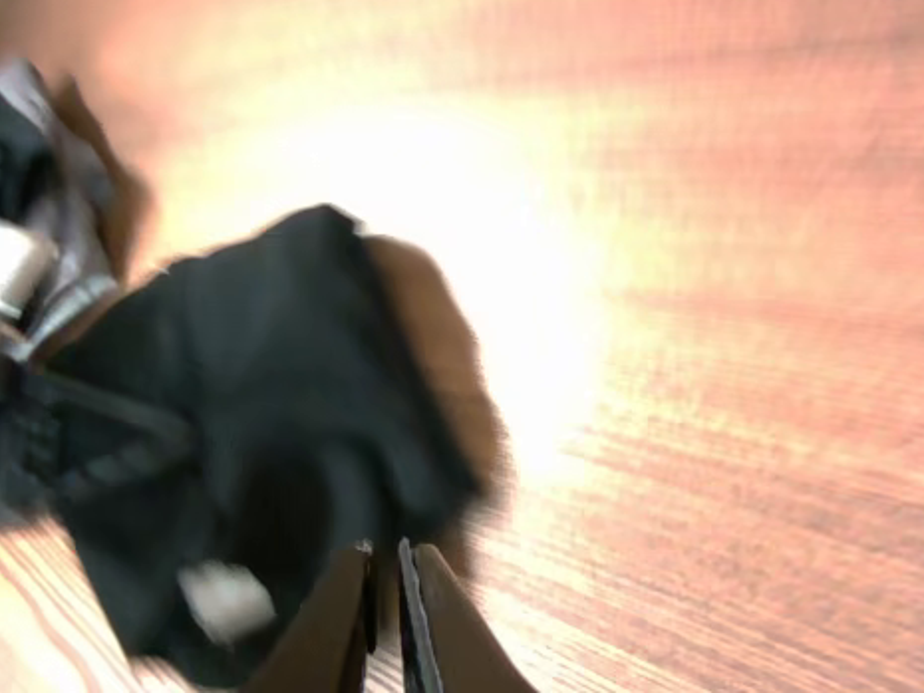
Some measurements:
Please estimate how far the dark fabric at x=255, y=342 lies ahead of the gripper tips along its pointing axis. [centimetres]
22.3

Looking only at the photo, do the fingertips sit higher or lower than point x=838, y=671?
higher

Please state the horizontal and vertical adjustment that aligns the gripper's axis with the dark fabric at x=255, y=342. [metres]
left: 0.068; down: 0.068

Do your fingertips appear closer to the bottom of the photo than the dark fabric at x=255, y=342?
yes

